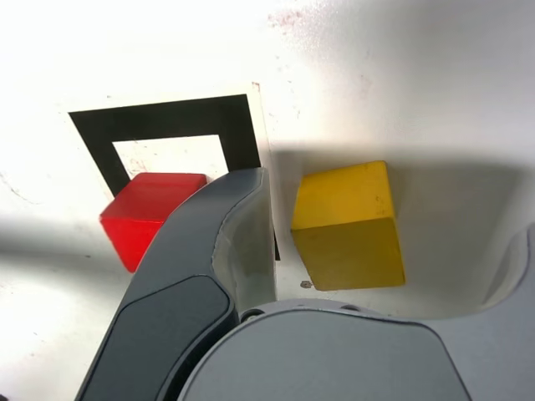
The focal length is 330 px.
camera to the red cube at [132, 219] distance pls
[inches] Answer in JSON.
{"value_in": 6}
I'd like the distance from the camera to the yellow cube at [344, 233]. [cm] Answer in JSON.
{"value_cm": 13}
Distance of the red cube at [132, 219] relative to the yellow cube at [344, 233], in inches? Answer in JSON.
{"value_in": 4}
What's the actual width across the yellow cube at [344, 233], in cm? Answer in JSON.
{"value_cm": 4}
